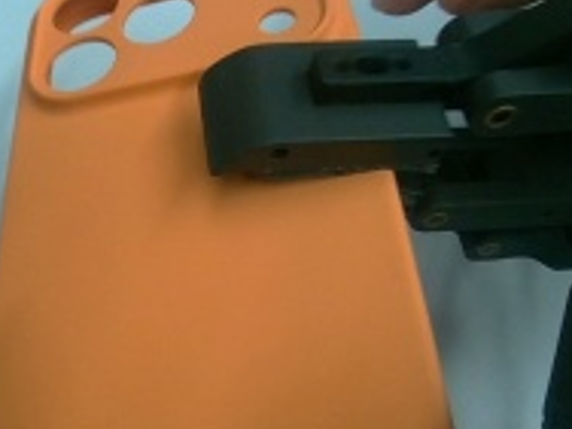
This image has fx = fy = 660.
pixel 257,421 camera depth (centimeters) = 8.1
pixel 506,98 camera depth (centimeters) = 9.6
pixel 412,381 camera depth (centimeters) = 8.4
